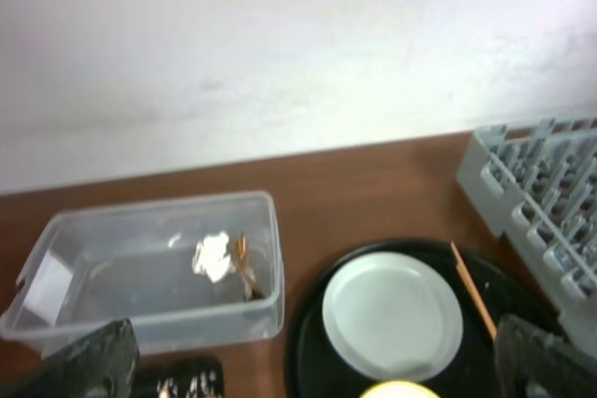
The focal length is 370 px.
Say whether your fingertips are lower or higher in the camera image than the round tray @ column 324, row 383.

higher

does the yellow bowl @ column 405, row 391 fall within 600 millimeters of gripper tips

yes

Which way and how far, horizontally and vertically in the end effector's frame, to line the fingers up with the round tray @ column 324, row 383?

right by 0.3 inches, down by 12.7 inches

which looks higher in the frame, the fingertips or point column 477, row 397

the fingertips

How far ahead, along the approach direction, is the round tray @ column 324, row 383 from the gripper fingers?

about 9.5 inches

